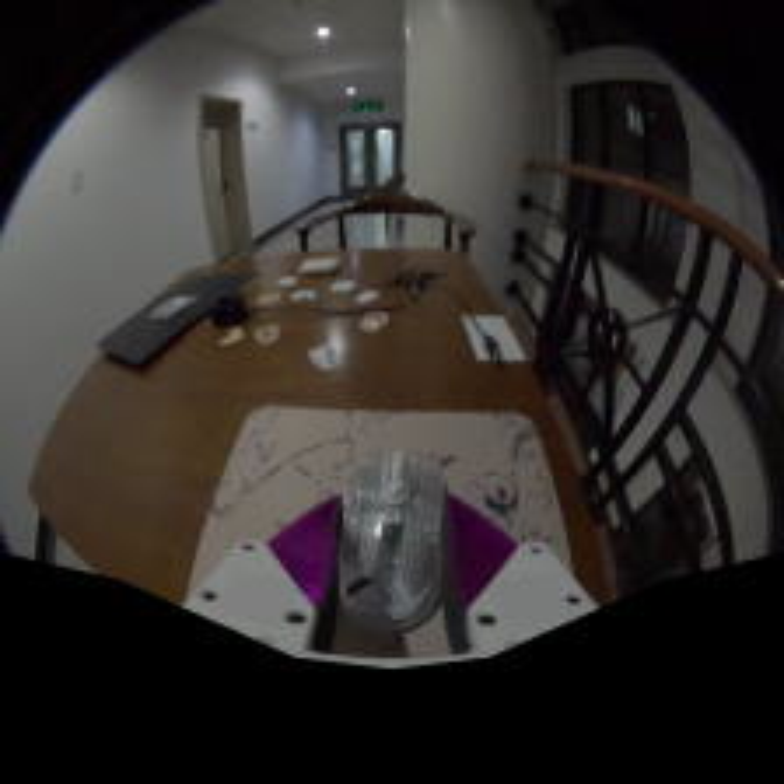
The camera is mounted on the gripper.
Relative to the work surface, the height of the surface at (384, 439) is 0.000 m.
